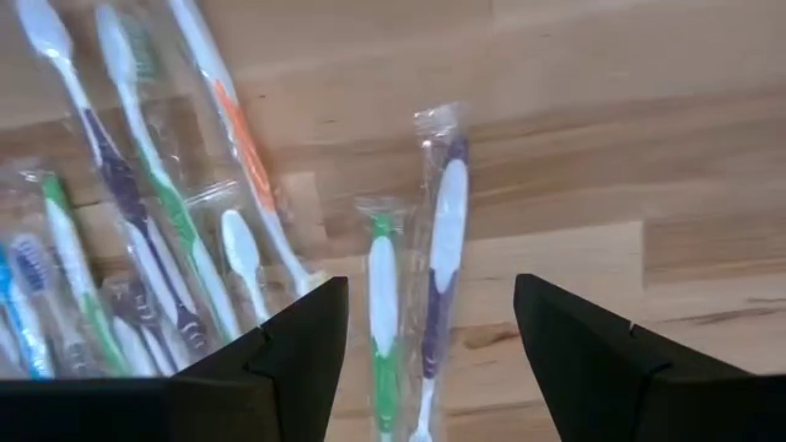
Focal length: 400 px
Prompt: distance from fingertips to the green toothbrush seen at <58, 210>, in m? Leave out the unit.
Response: 0.211

